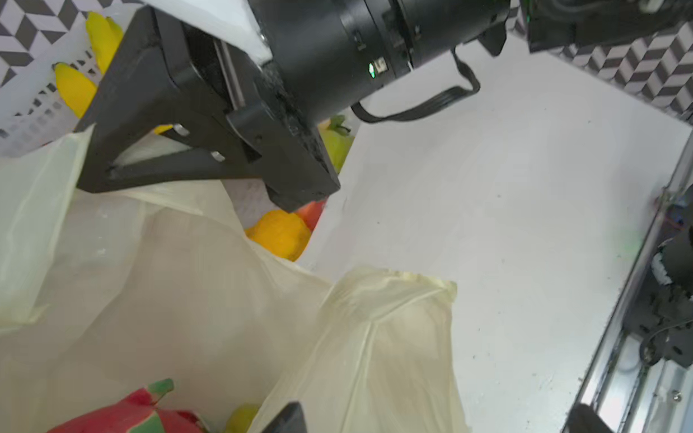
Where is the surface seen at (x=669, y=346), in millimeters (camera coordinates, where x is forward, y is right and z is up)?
(324, 325, -124)

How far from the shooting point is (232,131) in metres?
0.163

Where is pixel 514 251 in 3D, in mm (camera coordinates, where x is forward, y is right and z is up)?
(407, 196, -39)

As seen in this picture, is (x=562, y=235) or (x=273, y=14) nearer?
(x=273, y=14)

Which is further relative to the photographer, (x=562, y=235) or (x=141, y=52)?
(x=562, y=235)

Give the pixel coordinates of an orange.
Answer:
[280,234]

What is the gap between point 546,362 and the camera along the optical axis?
1.139 feet

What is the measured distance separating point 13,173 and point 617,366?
45.2 centimetres

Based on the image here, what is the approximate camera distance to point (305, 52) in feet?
0.493

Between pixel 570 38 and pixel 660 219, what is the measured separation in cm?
41.1

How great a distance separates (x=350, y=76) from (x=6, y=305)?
0.140m

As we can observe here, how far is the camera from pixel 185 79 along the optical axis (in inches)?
5.61

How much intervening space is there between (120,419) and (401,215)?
0.294 m

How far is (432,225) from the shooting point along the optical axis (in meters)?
0.435

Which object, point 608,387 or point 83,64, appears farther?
point 83,64

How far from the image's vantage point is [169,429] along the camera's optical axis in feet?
0.978

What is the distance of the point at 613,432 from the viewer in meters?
0.067

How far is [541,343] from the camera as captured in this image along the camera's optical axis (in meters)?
0.356
